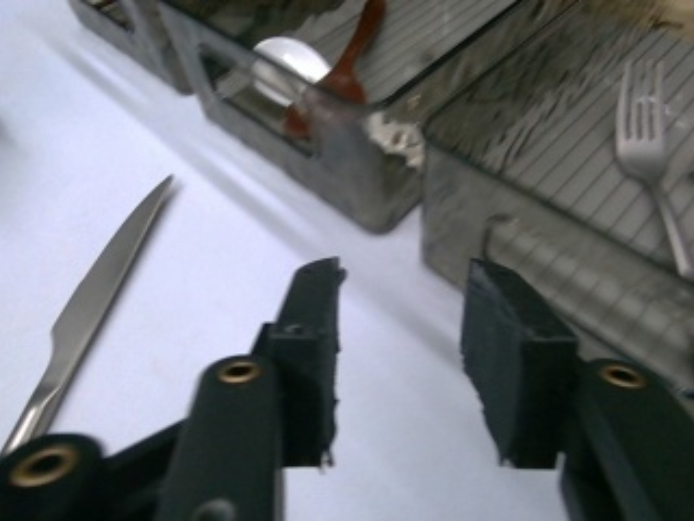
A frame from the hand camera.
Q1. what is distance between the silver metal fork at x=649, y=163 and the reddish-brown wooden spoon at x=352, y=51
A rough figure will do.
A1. 175 mm

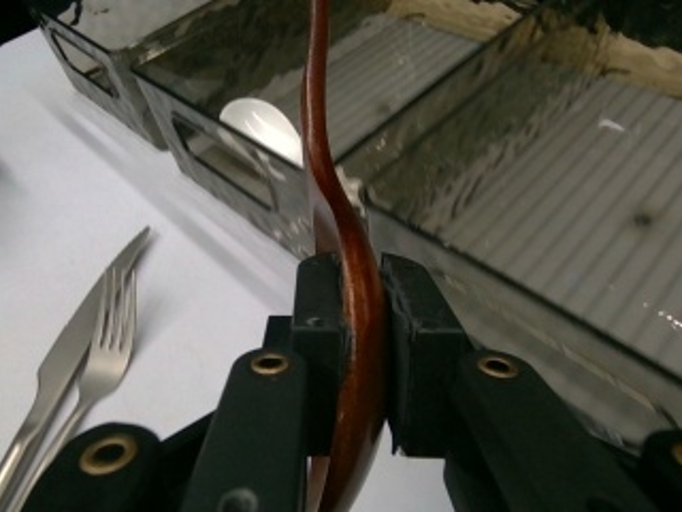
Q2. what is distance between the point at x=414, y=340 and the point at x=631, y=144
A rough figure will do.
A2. 276 mm

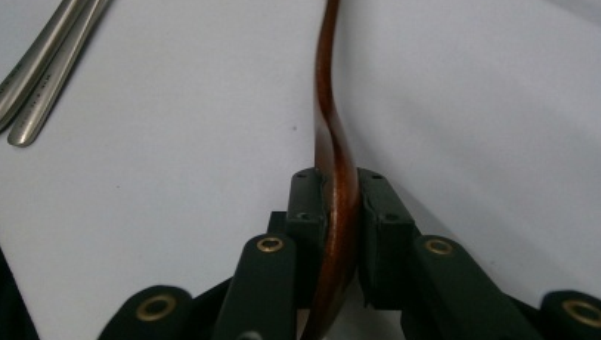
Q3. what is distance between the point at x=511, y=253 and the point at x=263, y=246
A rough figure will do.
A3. 74 mm

